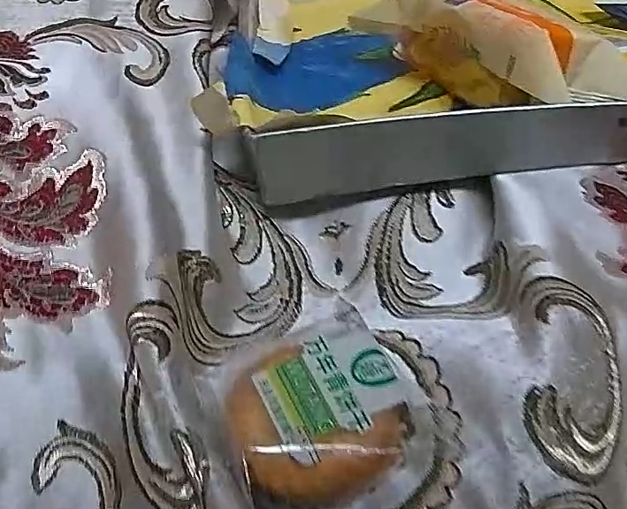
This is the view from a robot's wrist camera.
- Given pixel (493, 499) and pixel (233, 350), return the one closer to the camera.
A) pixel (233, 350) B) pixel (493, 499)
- B) pixel (493, 499)
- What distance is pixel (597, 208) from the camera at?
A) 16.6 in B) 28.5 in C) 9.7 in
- C) 9.7 in
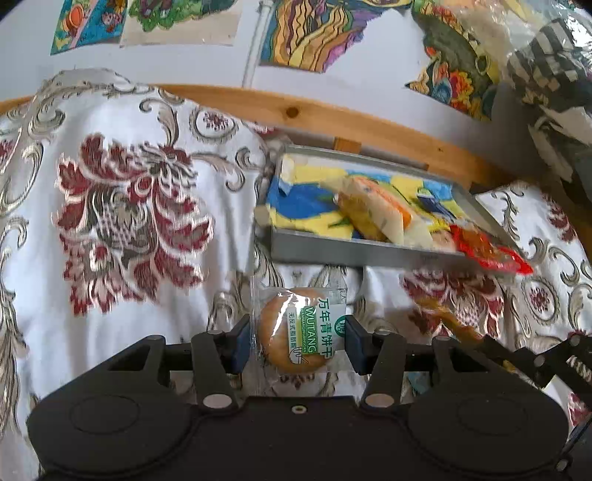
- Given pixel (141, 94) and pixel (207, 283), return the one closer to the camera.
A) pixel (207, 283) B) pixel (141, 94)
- A) pixel (207, 283)
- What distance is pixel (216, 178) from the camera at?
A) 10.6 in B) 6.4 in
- A) 10.6 in
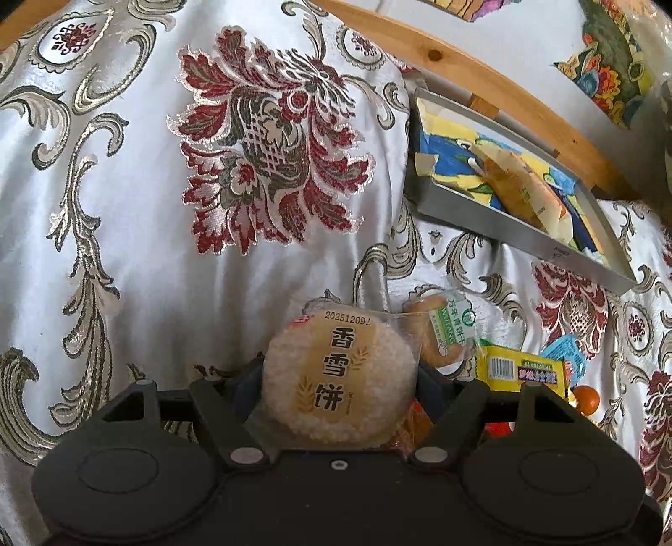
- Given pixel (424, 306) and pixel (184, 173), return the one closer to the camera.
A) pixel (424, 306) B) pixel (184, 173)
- B) pixel (184, 173)
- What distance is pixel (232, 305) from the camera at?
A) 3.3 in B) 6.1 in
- B) 6.1 in
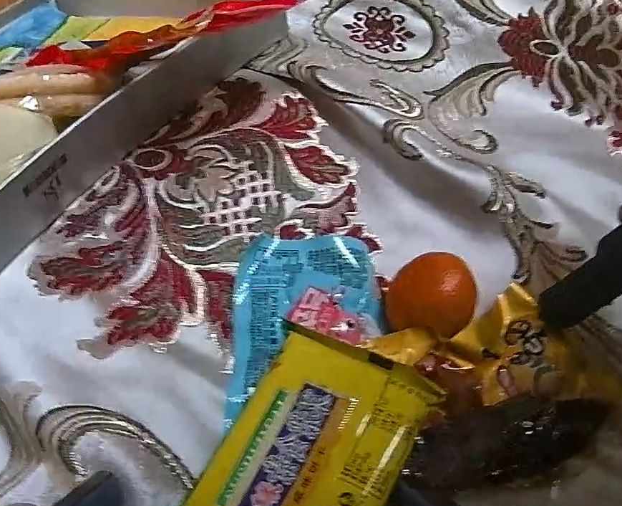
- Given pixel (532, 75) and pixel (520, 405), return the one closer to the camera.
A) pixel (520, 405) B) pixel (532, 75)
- A) pixel (520, 405)
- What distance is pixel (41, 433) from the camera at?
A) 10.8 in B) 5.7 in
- B) 5.7 in
